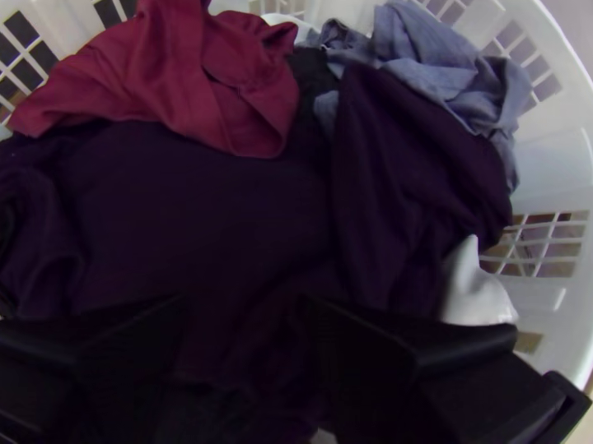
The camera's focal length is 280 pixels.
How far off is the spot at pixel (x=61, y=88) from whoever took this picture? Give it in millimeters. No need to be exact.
~127 millimeters.
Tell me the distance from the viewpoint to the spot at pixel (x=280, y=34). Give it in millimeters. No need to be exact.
~195 millimeters.
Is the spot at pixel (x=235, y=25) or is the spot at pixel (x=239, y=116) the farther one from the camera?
The spot at pixel (x=235, y=25).
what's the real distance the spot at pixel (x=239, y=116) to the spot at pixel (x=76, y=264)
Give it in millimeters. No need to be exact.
~124 millimeters.
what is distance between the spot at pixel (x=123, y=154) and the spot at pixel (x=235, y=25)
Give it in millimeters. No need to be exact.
~134 millimeters.
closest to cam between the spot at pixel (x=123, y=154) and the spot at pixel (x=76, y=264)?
The spot at pixel (x=76, y=264).
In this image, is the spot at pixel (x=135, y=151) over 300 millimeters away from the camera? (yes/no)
No.
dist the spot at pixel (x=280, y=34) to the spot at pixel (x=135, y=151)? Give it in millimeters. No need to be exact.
~149 millimeters.
